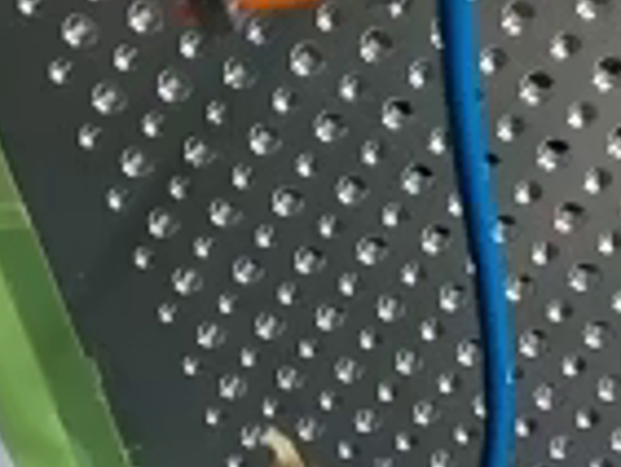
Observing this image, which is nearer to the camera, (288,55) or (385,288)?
(288,55)

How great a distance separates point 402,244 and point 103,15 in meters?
0.103

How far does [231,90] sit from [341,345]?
87 mm

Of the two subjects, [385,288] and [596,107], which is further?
[385,288]

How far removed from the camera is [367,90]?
0.371 metres

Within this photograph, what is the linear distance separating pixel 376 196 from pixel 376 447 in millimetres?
92

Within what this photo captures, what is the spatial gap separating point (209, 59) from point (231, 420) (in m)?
0.124

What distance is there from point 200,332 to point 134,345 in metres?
0.023

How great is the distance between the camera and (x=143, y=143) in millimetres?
396

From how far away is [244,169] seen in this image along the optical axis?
1.297 ft

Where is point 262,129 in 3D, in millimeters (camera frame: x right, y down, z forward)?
(-13, -29, 387)

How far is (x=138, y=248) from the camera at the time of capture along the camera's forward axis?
414 millimetres

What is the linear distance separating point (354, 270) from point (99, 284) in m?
0.081

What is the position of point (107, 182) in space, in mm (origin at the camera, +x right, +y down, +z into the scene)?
(-59, -14, 405)

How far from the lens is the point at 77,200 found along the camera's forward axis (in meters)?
0.410

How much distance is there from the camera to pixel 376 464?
17.05 inches

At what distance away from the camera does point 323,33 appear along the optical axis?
36.6cm

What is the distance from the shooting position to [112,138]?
39.7cm

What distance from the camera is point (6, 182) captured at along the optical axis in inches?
16.28

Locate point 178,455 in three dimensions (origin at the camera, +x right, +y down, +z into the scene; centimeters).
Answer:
(-4.4, 7.5, 45.1)
